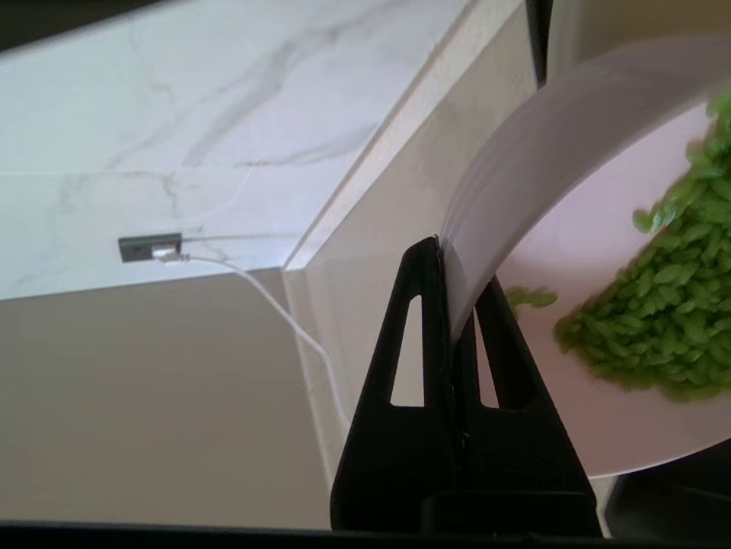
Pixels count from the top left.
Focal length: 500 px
From the look of it, the green grains at pixel (725, 267) are 140 mm from the camera.
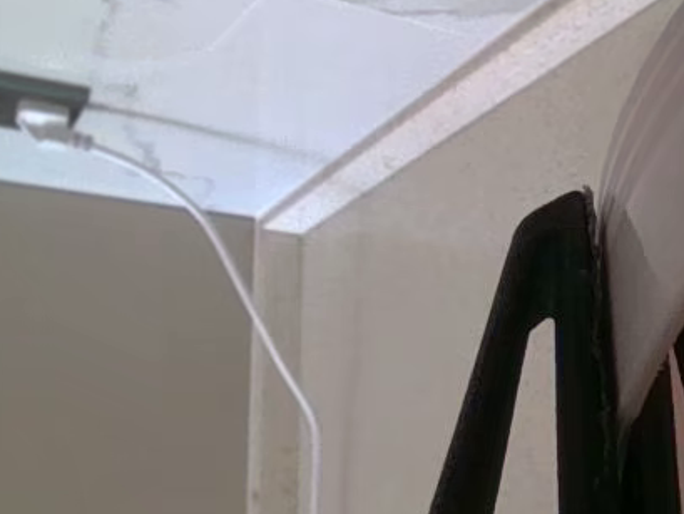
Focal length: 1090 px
From the look of it, the spot at pixel (467, 92) is 739 mm from the camera.
